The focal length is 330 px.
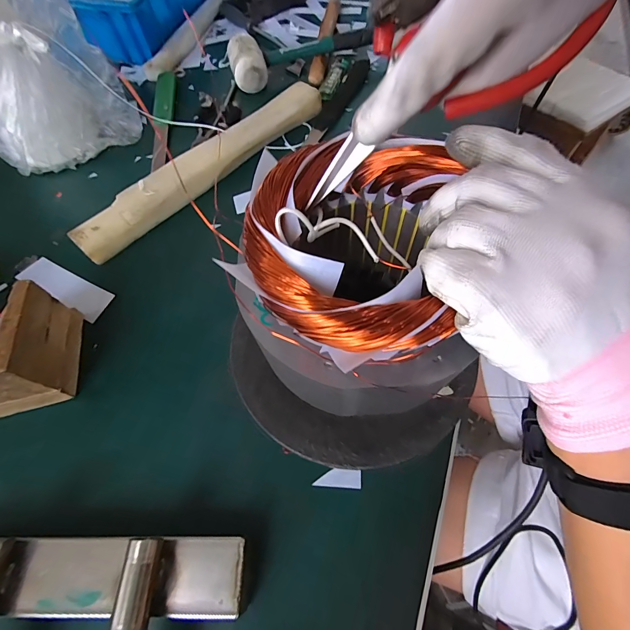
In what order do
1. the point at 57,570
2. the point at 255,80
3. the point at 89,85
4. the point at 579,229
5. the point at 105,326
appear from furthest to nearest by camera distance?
1. the point at 255,80
2. the point at 89,85
3. the point at 105,326
4. the point at 57,570
5. the point at 579,229

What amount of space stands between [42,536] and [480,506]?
407 mm

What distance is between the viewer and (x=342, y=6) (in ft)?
1.918

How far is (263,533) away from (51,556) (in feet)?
0.420

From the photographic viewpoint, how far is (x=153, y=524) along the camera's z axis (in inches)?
8.43

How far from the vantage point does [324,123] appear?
0.436 m

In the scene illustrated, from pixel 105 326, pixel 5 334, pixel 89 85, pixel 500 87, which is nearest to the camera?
pixel 500 87

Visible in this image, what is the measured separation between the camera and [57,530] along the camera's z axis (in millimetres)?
213

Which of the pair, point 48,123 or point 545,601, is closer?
point 545,601

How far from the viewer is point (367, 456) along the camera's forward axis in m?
0.235

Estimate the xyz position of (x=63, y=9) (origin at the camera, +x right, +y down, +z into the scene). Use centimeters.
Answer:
(-26.2, -31.8, 34.8)

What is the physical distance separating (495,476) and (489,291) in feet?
1.217

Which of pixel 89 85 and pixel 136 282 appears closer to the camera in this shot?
pixel 136 282

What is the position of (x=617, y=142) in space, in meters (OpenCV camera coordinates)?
(1.363, -0.777, 1.504)

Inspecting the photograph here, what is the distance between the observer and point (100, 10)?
454 millimetres

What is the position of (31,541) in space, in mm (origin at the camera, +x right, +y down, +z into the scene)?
(-178, 142, 209)

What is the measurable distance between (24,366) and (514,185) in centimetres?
31.7

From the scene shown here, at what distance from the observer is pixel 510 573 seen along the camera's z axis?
0.348 metres

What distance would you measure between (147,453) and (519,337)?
0.257 meters

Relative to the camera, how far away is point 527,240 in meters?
0.123

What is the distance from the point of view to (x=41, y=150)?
39.1 centimetres

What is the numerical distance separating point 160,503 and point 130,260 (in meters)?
0.233

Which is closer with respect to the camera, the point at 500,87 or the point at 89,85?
the point at 500,87
